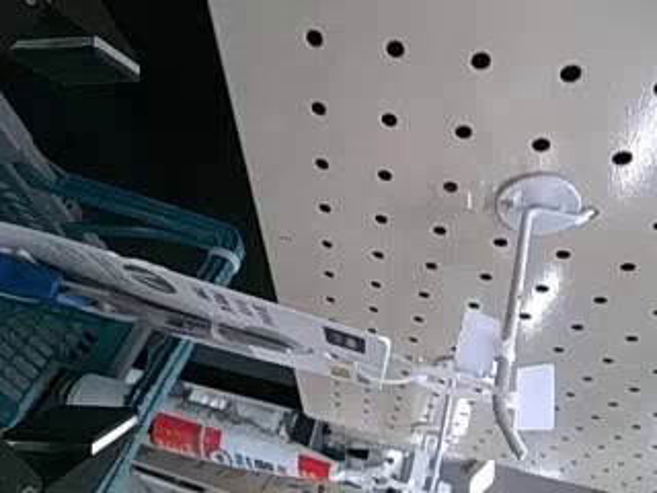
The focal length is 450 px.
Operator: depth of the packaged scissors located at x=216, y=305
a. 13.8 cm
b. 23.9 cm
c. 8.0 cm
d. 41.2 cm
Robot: a
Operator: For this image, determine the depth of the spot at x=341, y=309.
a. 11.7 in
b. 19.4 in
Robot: a
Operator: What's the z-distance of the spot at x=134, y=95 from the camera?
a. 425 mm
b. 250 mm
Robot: b
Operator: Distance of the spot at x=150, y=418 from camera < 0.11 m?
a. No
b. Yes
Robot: a
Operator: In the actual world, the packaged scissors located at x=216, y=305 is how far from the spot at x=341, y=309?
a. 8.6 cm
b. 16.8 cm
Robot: b
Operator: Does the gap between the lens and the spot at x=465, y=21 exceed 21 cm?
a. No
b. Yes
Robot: a
